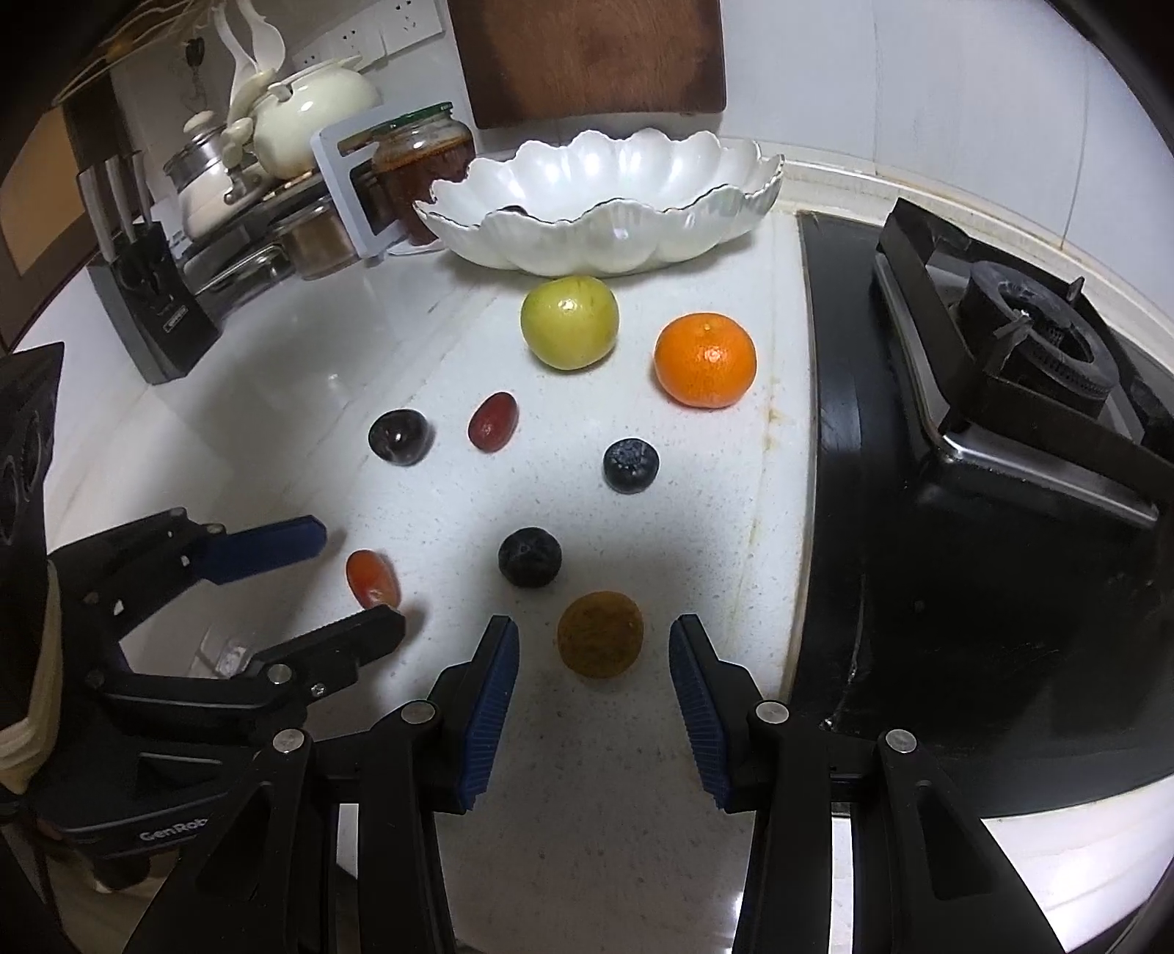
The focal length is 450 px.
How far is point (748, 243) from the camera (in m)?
0.291
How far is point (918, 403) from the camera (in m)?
0.173
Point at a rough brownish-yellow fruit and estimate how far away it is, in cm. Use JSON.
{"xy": [600, 633], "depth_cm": 12.9}
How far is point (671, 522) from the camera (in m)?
0.167
